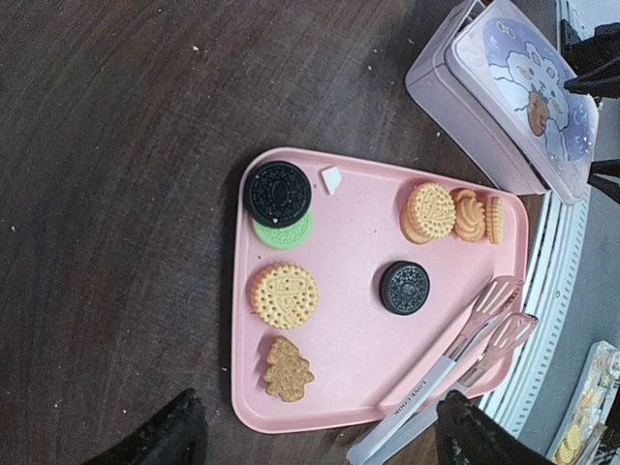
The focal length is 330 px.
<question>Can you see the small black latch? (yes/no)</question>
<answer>no</answer>
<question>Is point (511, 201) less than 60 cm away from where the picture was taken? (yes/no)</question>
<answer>yes</answer>
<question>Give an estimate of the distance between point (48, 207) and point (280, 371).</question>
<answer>As the crow flies, point (48, 207) to point (280, 371) is 21.5 cm.</answer>
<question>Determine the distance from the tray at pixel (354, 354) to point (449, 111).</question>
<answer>The Euclidean distance from the tray at pixel (354, 354) to point (449, 111) measures 22.7 cm.</answer>
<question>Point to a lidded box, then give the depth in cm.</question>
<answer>(513, 87), 22.5 cm</answer>
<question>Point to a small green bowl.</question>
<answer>There isn't a small green bowl in this view.</answer>
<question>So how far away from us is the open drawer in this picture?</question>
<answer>This photo doesn't show any open drawer.</answer>
